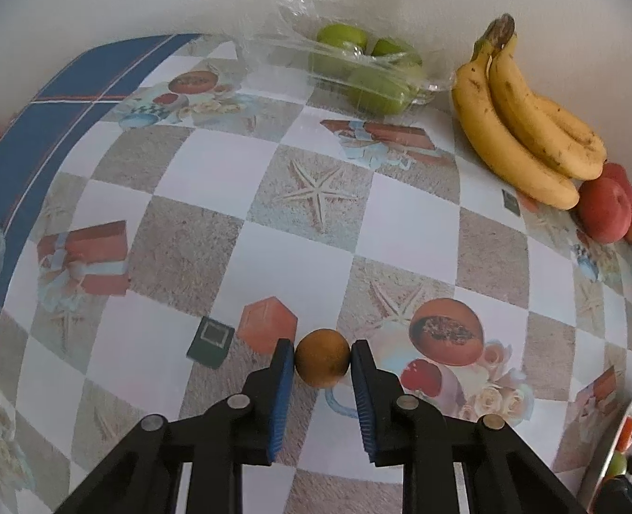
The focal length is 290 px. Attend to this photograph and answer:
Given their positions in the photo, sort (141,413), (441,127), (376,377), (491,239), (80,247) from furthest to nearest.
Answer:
(441,127) > (491,239) > (80,247) > (141,413) > (376,377)

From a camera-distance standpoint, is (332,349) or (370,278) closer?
(332,349)

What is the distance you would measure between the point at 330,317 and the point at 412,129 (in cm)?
17.7

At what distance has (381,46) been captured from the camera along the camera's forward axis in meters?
0.224

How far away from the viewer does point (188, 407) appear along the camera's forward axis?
12.5 centimetres

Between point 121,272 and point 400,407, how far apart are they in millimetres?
165

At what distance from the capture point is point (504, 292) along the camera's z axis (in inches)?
6.59

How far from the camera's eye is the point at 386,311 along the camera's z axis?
0.513 ft

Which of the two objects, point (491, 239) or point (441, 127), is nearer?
point (491, 239)

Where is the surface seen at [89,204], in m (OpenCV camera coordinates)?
(-0.164, -0.041, 0.159)

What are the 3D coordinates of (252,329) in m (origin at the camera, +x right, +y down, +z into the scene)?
(-0.034, 0.038, 0.145)

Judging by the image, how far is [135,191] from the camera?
16.5 centimetres

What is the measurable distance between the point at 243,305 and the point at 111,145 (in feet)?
0.573

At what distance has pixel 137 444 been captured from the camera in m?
0.054

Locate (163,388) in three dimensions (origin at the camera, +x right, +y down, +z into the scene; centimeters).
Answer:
(-8.2, 6.9, 12.7)

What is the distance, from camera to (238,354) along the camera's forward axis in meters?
0.140

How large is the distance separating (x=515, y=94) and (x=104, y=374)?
350 millimetres

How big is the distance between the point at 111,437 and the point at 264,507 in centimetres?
9.5

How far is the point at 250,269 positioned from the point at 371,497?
146 mm

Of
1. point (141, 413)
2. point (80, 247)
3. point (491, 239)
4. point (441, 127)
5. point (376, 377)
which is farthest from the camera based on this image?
point (441, 127)

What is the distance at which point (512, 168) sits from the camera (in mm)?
194

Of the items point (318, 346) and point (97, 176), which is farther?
point (97, 176)

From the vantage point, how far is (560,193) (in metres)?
0.188
